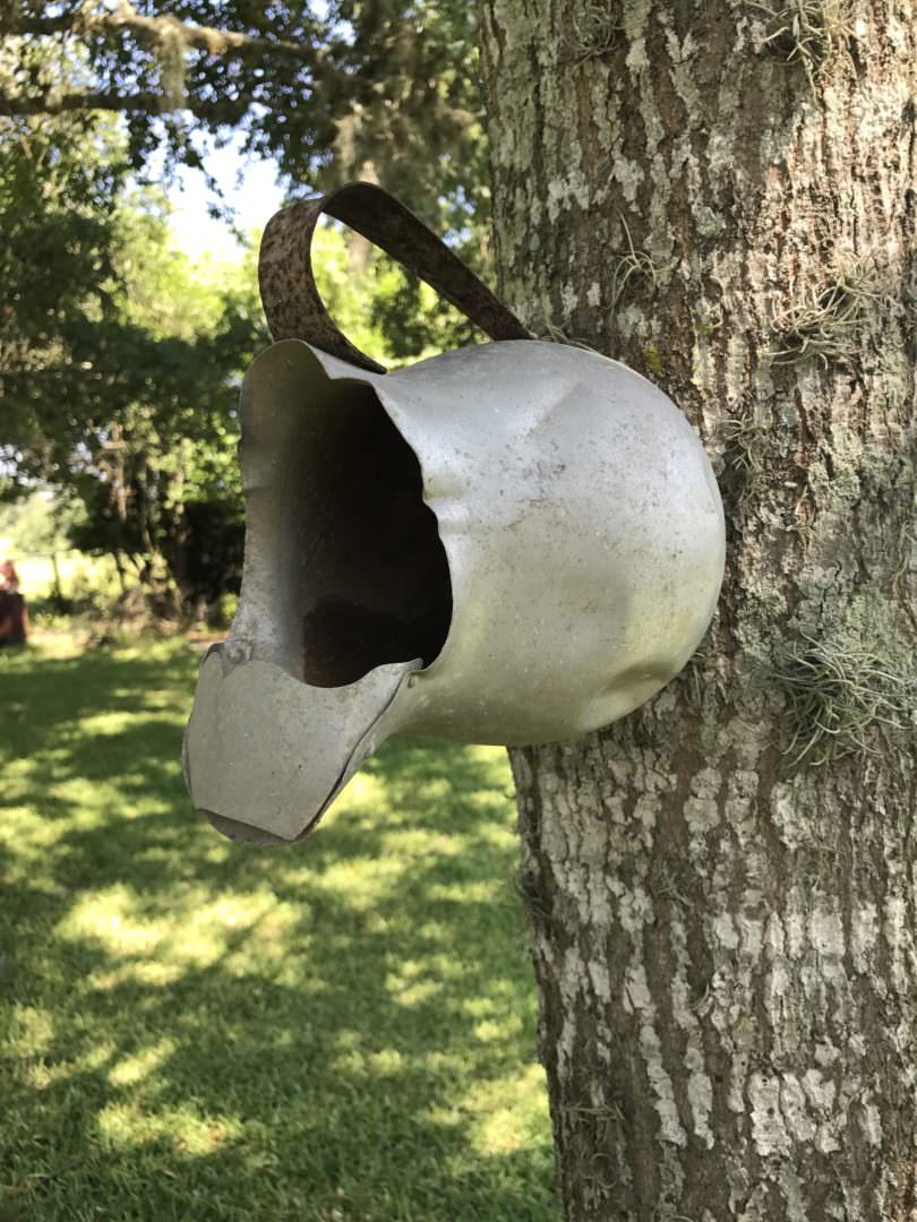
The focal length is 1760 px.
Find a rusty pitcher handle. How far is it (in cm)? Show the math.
Position in the image: (385, 233)
Opposite edges: (260, 256), (530, 332)
Span in pixels = √((530 − 260)² + (332 − 256)²) = 280 px
True span ≈ 10.4 cm
Distance from the camera = focal length × true span ÷ span in pixels = 1760 × 10.4 ÷ 280 = 65.4 cm
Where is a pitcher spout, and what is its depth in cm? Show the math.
Position in the image: (281, 745)
Opposite edges: (188, 785), (421, 663)
Span in pixels = √((421 − 188)² + (785 − 663)²) = 263 px
True span ≈ 8.9 cm
Distance from the camera = focal length × true span ÷ span in pixels = 1760 × 8.9 ÷ 263 = 59.6 cm
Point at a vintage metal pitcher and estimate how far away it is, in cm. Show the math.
Position in the image: (440, 540)
Opposite edges: (230, 834), (582, 350)
Span in pixels = √((582 − 230)² + (834 − 350)²) = 598 px
True span ≈ 21.8 cm
Distance from the camera = focal length × true span ÷ span in pixels = 1760 × 21.8 ÷ 598 = 64.2 cm
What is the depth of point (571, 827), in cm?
78.5
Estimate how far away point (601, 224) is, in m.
0.745
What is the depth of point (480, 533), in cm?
60.7
